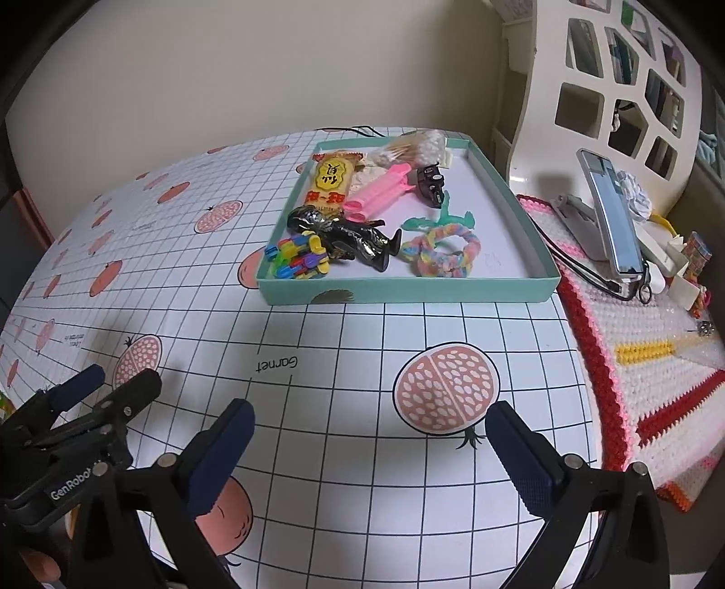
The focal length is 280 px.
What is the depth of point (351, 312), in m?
0.206
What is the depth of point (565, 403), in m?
0.154
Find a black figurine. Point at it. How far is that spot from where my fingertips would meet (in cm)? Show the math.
Where the fingertips would meet: at (369, 396), depth: about 12.9 cm
Black figurine: at (345, 240), depth: about 21.8 cm
Ahead = object depth - fingertip depth = 21.8 - 12.9 = 8.9 cm
Right of the fingertips: about -1.9 cm
Down from the fingertips: about -10.0 cm
Straight-line distance = sqrt(ahead^2 + right^2 + down^2) = sqrt(8.9^2 + (-1.9)^2 + (-10.0)^2) = 13.5 cm
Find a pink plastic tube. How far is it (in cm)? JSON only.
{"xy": [381, 193], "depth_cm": 24.7}
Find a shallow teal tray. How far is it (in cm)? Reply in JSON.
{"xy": [376, 287], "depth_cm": 19.8}
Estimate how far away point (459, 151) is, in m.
0.352
